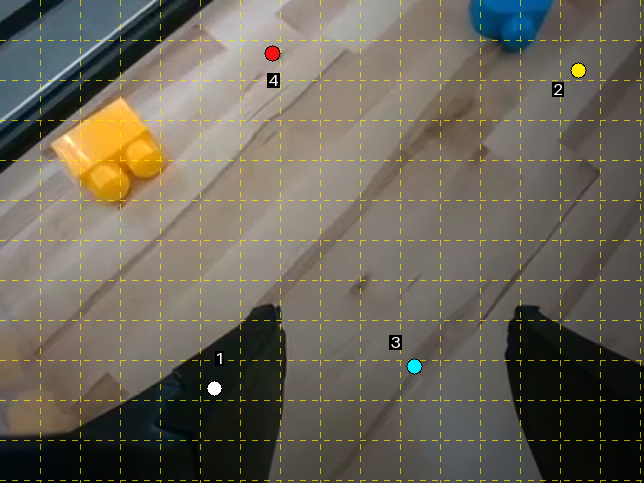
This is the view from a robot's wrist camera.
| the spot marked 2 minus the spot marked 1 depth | 364 mm |
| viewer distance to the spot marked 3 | 361 mm |
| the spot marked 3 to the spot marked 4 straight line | 287 mm |
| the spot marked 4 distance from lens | 454 mm |
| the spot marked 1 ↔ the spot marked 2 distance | 465 mm |
